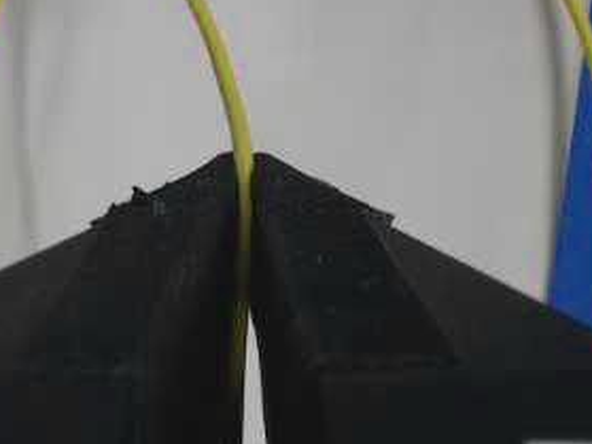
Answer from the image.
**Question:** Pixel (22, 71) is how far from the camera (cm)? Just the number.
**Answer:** 22.4

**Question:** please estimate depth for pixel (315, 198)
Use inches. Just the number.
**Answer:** 5.3

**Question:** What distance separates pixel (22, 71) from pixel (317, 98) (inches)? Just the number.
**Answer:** 2.0

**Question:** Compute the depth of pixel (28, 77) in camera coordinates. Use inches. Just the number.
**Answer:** 8.8

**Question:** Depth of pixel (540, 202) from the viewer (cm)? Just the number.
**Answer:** 23.8

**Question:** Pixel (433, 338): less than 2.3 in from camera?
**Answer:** no

